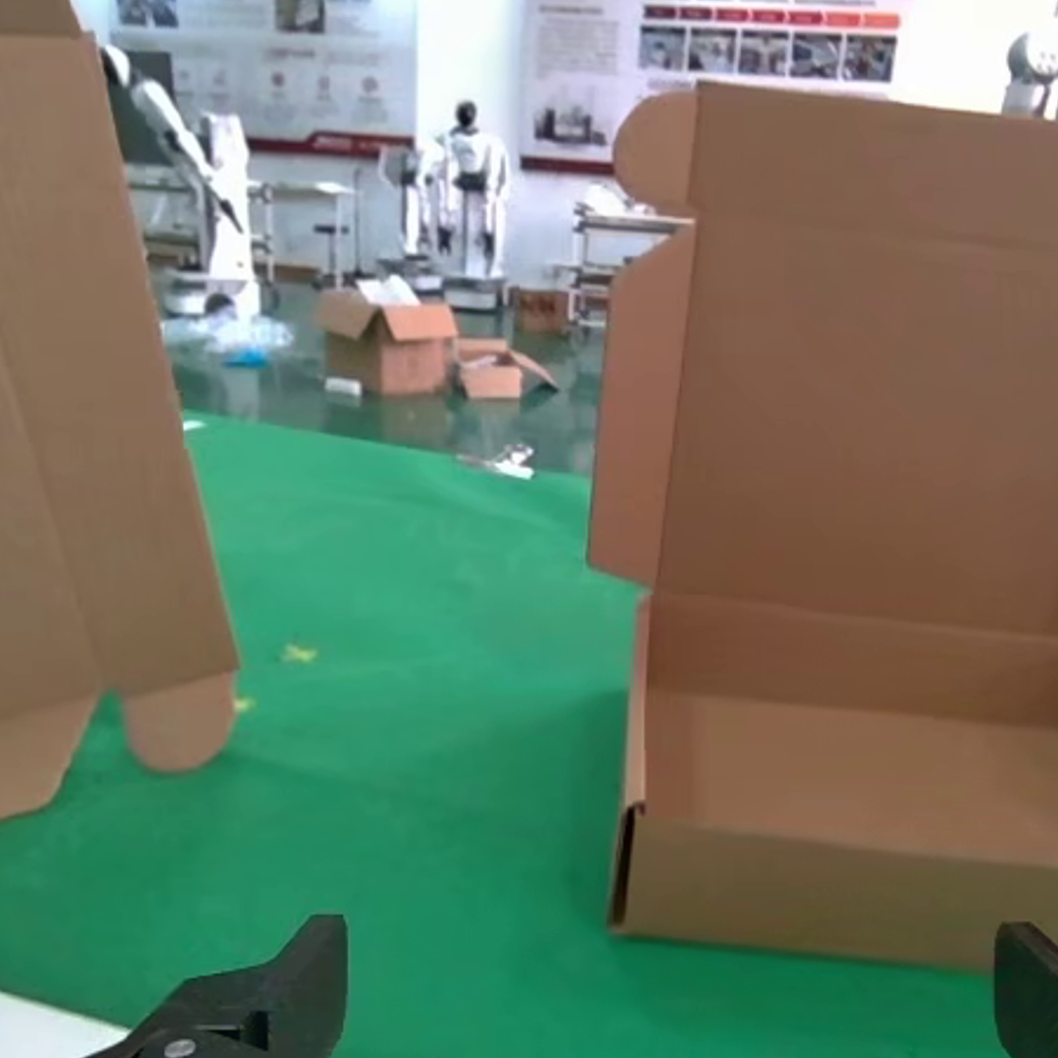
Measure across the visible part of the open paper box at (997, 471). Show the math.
Real size ~ 30.5 cm
Endpoints: (964, 968), (1021, 121)
Apparent size = sqrt((1021 - 964)**2 + (968 - 121)**2) = 849 px
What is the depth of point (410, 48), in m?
4.752
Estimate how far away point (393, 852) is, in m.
0.328
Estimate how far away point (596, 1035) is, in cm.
26.5
